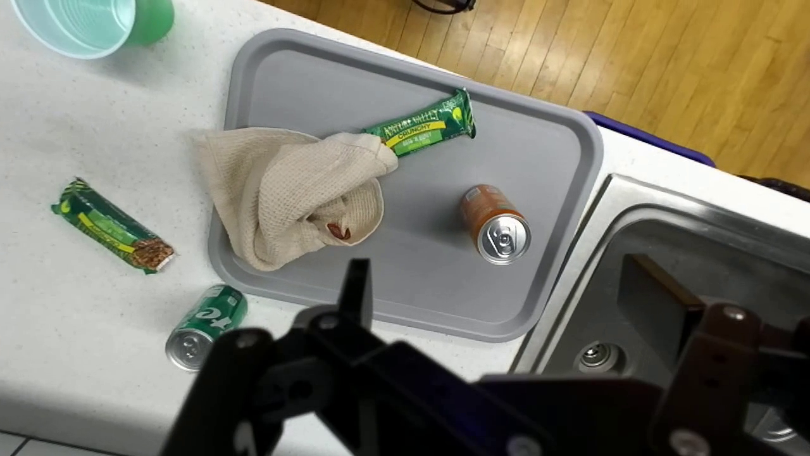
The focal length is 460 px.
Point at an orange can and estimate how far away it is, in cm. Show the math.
Location: (487, 212)
Endpoints: (473, 242), (513, 206)
Apparent size = √((513 - 473)² + (242 - 206)²) = 54 px
True size ≈ 5.2 cm
Distance from the camera = focal length · true size / apparent size = 460 · 5.2 / 54 = 44.3 cm
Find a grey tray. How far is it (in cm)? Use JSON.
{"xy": [468, 310], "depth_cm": 59.7}
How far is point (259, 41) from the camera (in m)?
0.464
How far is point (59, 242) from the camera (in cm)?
54.0
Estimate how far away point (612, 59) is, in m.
1.325
